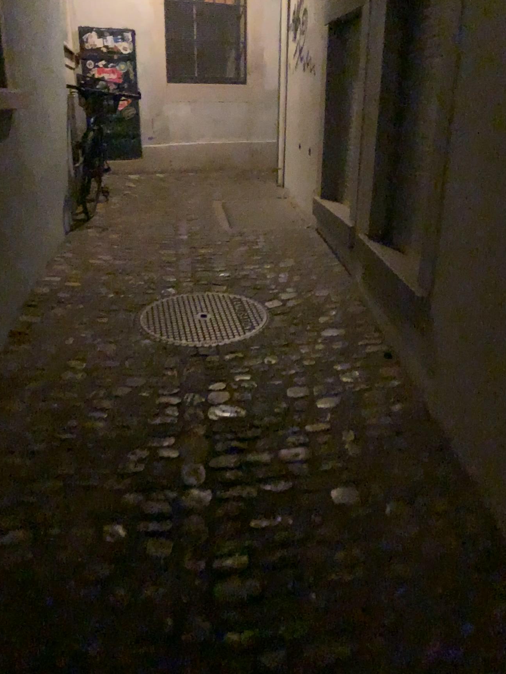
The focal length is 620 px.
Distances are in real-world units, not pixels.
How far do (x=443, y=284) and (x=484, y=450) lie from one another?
65 cm

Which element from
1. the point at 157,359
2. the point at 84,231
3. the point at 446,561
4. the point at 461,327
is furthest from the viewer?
the point at 84,231

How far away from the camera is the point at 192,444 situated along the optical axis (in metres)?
2.21

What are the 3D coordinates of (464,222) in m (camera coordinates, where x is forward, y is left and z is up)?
(1.99, -0.68, 0.37)

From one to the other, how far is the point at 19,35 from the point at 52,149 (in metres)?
0.80

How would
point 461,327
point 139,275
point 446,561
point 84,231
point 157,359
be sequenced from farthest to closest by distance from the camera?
point 84,231 → point 139,275 → point 157,359 → point 461,327 → point 446,561

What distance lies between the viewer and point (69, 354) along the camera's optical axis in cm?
282

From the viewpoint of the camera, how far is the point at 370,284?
3.40 m

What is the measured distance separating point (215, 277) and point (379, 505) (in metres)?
2.23

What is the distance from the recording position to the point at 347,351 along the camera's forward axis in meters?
2.87

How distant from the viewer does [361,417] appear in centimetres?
234

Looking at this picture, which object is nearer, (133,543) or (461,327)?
(133,543)

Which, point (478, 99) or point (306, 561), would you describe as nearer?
point (306, 561)

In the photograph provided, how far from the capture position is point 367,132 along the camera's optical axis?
349cm

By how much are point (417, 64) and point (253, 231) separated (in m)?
2.17

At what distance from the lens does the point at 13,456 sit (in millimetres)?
2099

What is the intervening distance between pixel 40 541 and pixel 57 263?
2441 millimetres

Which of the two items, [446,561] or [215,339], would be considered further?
[215,339]

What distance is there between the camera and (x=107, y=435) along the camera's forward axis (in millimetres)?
2237

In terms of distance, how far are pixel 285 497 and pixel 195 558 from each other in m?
0.37

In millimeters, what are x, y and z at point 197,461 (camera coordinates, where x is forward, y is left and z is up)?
(2109, 187, -427)

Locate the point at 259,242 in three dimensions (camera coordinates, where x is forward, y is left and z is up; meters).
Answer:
(4.46, -0.05, 0.68)

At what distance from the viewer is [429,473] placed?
2.01 metres
